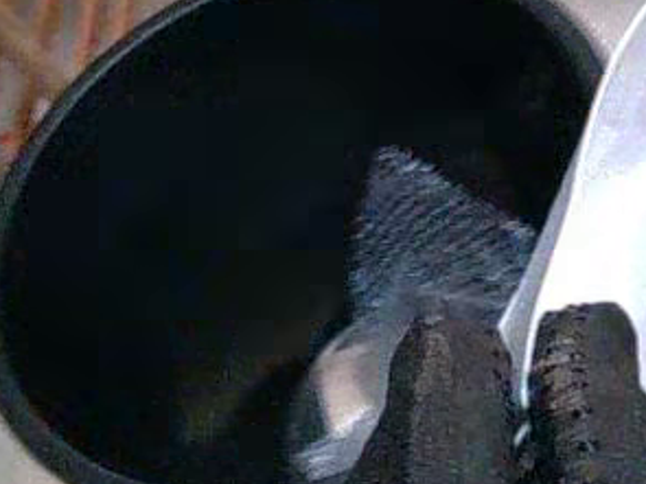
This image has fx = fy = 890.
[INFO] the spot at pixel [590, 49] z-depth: 12 inches
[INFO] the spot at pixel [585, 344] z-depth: 3 inches
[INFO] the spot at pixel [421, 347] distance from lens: 3 inches
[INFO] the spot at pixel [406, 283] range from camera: 18 inches
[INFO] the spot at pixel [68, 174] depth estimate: 16 inches
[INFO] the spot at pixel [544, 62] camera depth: 12 inches
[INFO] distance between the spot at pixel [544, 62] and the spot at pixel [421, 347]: 10 inches
